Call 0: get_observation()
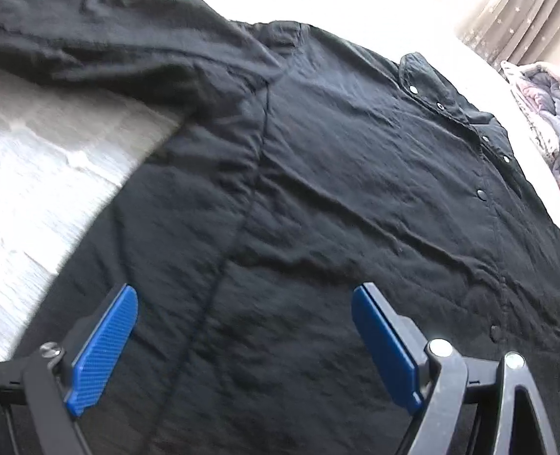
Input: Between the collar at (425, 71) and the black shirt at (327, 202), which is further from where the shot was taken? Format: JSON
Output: {"estimate": "collar"}
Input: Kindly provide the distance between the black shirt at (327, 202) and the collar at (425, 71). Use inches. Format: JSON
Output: {"estimate_in": 12.8}
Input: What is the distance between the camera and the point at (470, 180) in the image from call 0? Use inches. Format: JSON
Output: {"estimate_in": 12.1}
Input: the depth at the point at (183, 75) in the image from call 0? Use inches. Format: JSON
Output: {"estimate_in": 7.7}
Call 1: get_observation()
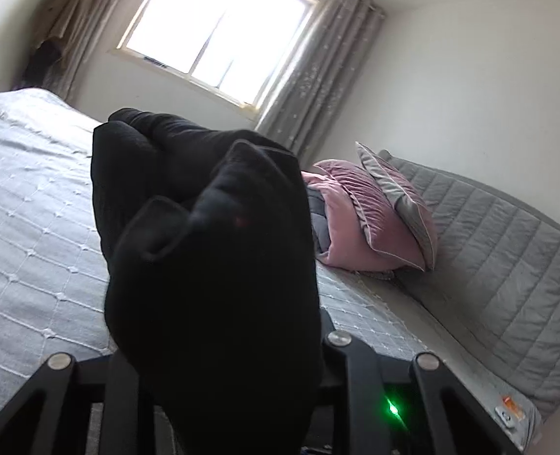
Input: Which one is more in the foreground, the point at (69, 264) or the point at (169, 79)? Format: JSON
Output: {"estimate": "point at (69, 264)"}
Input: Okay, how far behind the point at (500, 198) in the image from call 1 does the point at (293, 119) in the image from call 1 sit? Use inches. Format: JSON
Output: {"estimate_in": 52.2}
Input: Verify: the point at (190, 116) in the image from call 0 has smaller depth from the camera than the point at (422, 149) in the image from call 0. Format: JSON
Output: {"estimate": true}
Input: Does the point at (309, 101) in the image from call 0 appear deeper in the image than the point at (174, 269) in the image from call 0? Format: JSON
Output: {"estimate": true}
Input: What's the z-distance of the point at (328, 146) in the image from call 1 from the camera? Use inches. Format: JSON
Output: {"estimate_in": 101.8}
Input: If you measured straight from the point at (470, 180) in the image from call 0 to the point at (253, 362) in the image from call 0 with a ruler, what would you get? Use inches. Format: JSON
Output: {"estimate_in": 12.5}
